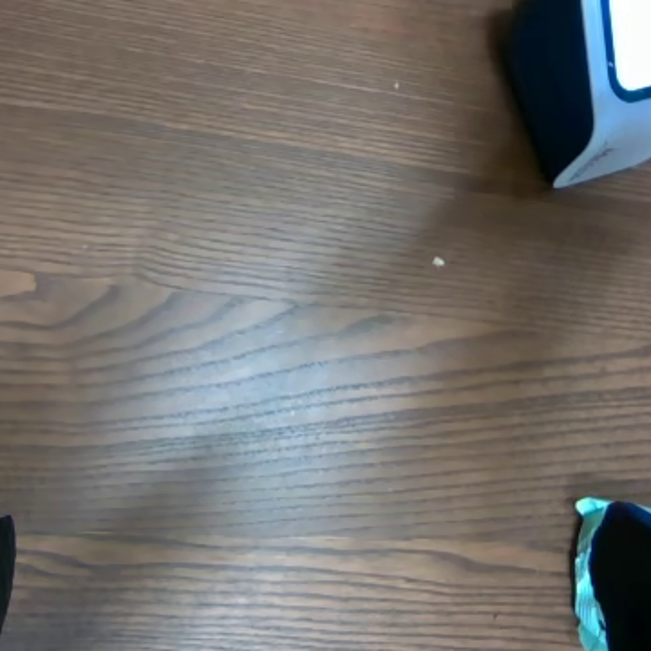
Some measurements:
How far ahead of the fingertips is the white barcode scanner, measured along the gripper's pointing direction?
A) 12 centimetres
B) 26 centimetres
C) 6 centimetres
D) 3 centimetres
B) 26 centimetres
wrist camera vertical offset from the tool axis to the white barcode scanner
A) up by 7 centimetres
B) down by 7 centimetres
A) up by 7 centimetres
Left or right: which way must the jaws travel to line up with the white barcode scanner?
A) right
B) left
A) right
